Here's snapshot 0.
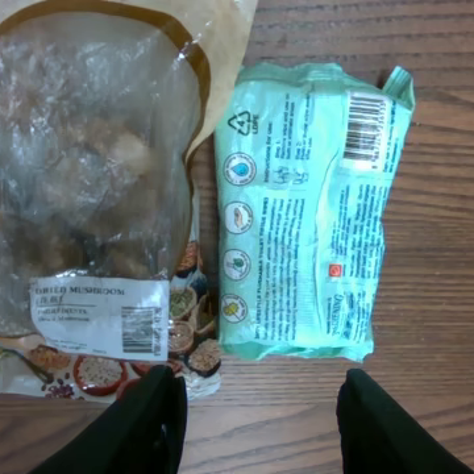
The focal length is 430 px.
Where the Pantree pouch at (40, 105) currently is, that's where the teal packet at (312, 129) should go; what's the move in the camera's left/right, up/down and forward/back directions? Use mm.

left 91 mm, up 1 mm, back 26 mm

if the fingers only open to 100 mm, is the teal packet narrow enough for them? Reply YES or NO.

YES

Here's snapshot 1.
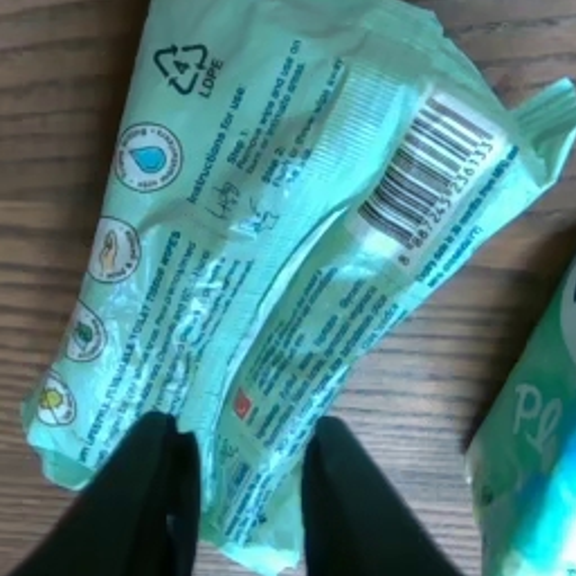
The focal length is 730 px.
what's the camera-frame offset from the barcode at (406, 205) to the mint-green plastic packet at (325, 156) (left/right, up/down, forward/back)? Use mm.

left 14 mm, up 9 mm, back 1 mm

